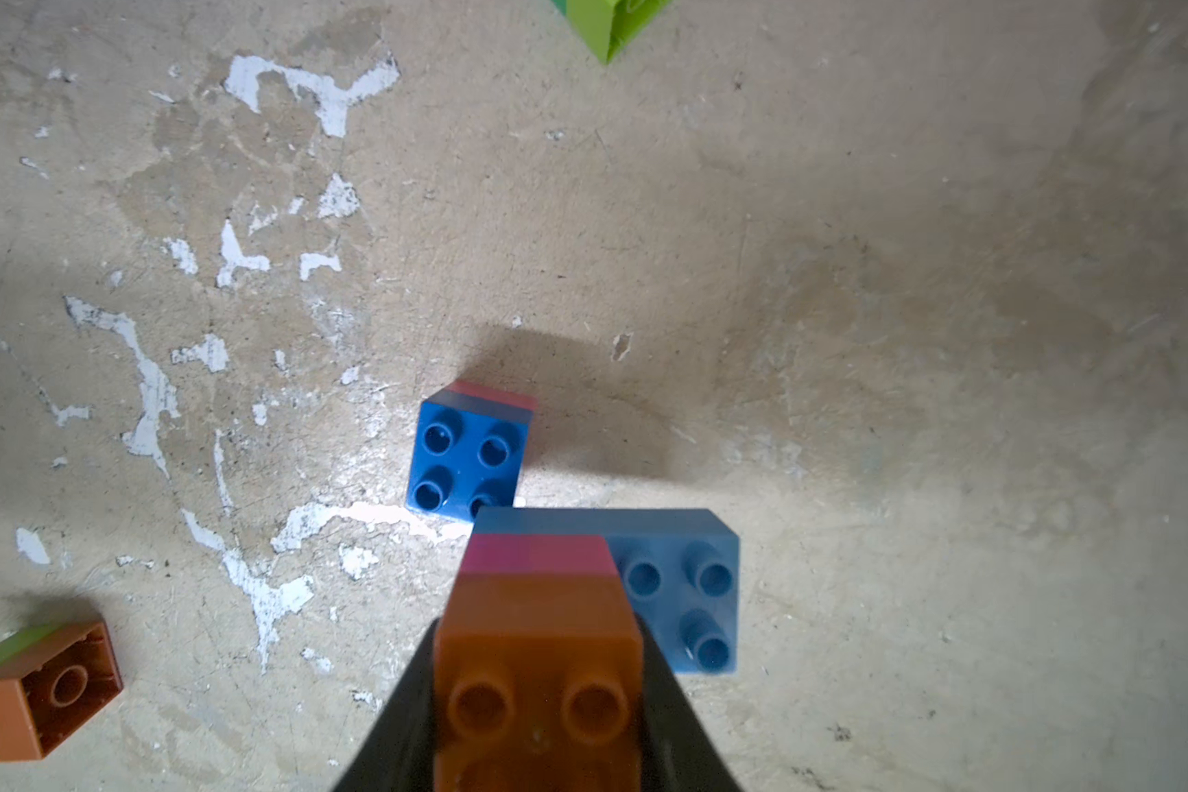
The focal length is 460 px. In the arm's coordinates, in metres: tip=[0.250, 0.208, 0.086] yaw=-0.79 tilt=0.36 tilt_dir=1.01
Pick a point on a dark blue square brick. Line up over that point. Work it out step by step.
Dark blue square brick: pixel (470, 439)
Going straight down, the gripper lands at: (532, 642)
Offset right in the picture ≈ -0.021 m
Offset up in the picture ≈ 0.030 m
Picture right, in the arm's axes = (cos(yaw), sin(yaw)) = (cos(-0.79), sin(-0.79)) = (0.704, -0.710)
Picture up, in the arm's axes = (-sin(yaw), cos(yaw)) = (0.710, 0.704)
Move = offset right · picture right + offset up · picture up = -0.021 · (0.704, -0.710) + 0.030 · (0.710, 0.704) = (0.007, 0.036) m
Target = tip + move = (0.250, 0.208) + (0.007, 0.036) = (0.257, 0.244) m
Length of the move = √(0.007² + 0.036²) = 0.037 m
Already lined up (within 0.02 m)? 0.037 ≥ 0.02, so no
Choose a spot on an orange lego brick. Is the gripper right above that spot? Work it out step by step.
Orange lego brick: pixel (539, 639)
Going straight down, the gripper lands at: (532, 642)
Offset right in the picture ≈ 0.003 m
Offset up in the picture ≈ 0.017 m
Picture right, in the arm's axes = (cos(yaw), sin(yaw)) = (cos(-0.79), sin(-0.79)) = (0.704, -0.710)
Picture up, in the arm's axes = (-sin(yaw), cos(yaw)) = (0.710, 0.704)
Move = offset right · picture right + offset up · picture up = 0.003 · (0.704, -0.710) + 0.017 · (0.710, 0.704) = (0.014, 0.010) m
Target = tip + move = (0.250, 0.208) + (0.014, 0.010) = (0.264, 0.218) m
Length of the move = √(0.014² + 0.010²) = 0.017 m
Lined up (within 0.02 m)? 0.017 < 0.02, so yes
